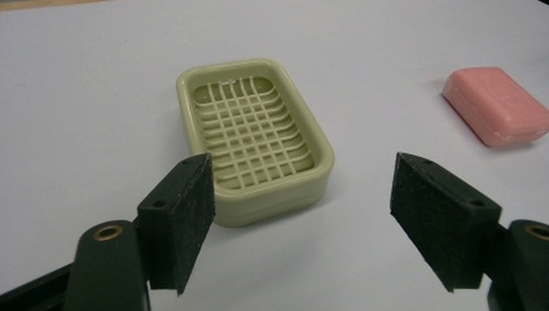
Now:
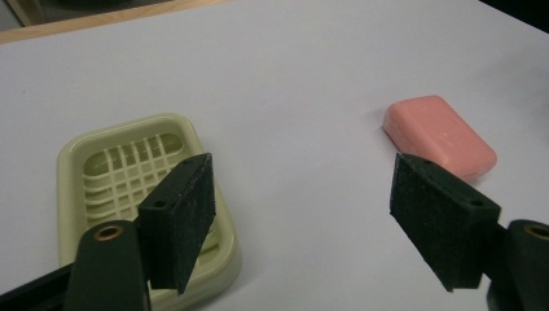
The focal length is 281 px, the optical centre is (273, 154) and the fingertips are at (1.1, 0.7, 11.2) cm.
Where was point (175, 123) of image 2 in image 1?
[269, 68]
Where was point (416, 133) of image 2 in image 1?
[478, 95]
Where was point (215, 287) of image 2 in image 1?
[310, 196]
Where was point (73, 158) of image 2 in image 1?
[187, 87]
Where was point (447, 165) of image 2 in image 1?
[509, 122]
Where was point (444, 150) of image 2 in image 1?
[507, 110]
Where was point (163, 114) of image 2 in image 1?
[259, 59]
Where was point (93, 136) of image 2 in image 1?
[200, 71]
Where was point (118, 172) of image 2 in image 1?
[219, 103]
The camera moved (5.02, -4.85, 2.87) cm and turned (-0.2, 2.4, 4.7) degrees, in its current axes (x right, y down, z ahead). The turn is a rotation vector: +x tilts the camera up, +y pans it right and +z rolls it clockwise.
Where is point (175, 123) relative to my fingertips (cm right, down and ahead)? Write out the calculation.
Same point in image 1: (269, 68)
Lens distortion: small
With the camera's turn undone = (269, 68) rotated by (0.2, -2.4, -4.7) degrees = (250, 68)
Parallax in x = 250 - 175 = 75 px
Pixels from centre = 250 - 273 = -23 px
Depth = (focal length * move right - pixels from centre * move ahead) / parallax = (281 * 5.02 - (-23) * 2.87) / 75 = (1410.62 - (-66.01)) / 75 = 1476.63 / 75 = 19.7 cm
Right of the camera = (x - centre x) * depth / focal length = (175 - 273) * 19.7 / 281 = -6.9 cm
Down from the camera = (y - centre y) * depth / focal length = (123 - 154) * 19.7 / 281 = -2.2 cm
From the fingertips = (right, down, depth) - fingertips = (-6.9, -2.2, 19.7) - (1.1, 0.7, 11.2) = (-8.0, -2.9, 8.5) cm
Between the fingers? no
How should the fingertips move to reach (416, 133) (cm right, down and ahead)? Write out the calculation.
Same point in image 1: (478, 95)
Lens distortion: small
With the camera's turn undone = (478, 95) rotated by (0.2, -2.4, -4.7) degrees = (455, 80)
Parallax in y = 80 - 133 = -53 px
Pixels from centre = 80 - 154 = -74 px
Depth = (focal length * move down - pixels from centre * move ahead) / parallax = (281 * (-4.85) - (-74) * 2.87) / (-53) = (-1362.85 - (-212.38)) / (-53) = -1150.47 / (-53) = 21.7 cm
Right of the camera = (x - centre x) * depth / focal length = (416 - 273) * 21.7 / 281 = 11.0 cm
Down from the camera = (y - centre y) * depth / focal length = (133 - 154) * 21.7 / 281 = -1.6 cm
From the fingertips = (right, down, depth) - fingertips = (11.0, -1.6, 21.7) - (1.1, 0.7, 11.2) = (9.9, -2.3, 10.5) cm
Between the fingers? no
